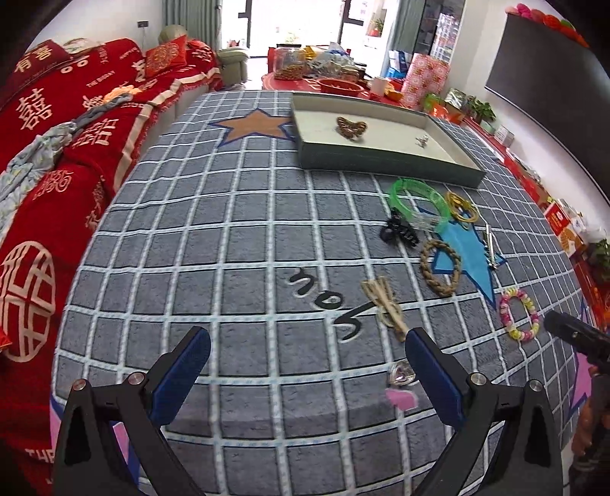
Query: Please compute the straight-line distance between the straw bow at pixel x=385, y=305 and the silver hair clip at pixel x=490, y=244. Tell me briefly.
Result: Around 171 mm.
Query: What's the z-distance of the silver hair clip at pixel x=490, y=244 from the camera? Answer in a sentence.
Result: The camera is 214 mm from the silver hair clip at pixel x=490, y=244.
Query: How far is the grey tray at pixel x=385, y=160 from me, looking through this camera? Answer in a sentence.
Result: I'd estimate 250 mm.
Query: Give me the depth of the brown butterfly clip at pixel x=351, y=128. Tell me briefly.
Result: Roughly 301 mm.
